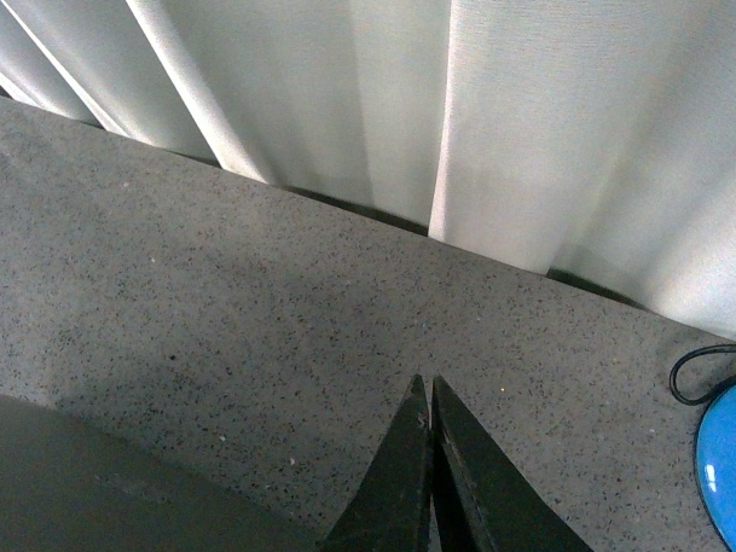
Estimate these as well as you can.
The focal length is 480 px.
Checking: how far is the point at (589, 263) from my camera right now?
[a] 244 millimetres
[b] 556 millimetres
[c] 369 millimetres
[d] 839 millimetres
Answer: [c] 369 millimetres
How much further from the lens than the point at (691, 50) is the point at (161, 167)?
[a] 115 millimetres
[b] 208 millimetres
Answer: [b] 208 millimetres
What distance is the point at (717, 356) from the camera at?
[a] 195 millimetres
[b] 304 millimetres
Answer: [b] 304 millimetres
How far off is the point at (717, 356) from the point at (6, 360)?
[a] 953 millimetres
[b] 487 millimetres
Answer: [b] 487 millimetres
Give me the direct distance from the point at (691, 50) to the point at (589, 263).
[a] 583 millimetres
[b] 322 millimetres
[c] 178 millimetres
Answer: [c] 178 millimetres
